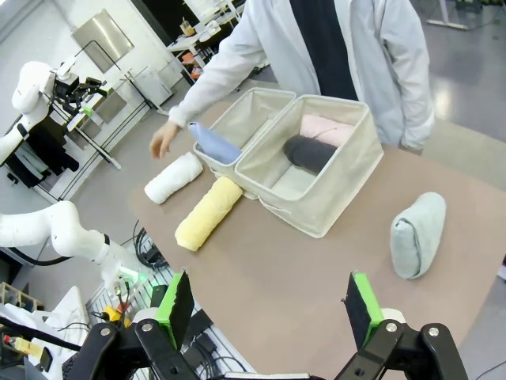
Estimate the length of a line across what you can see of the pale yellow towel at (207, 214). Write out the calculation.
Real span ≈ 7.8 cm
Endpoints: (196, 205), (218, 223)
Apparent span = √((218 − 196)² + (223 − 205)²) = 28 px
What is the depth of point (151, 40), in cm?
372.1
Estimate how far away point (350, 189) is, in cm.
60.8
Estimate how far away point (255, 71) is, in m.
3.207
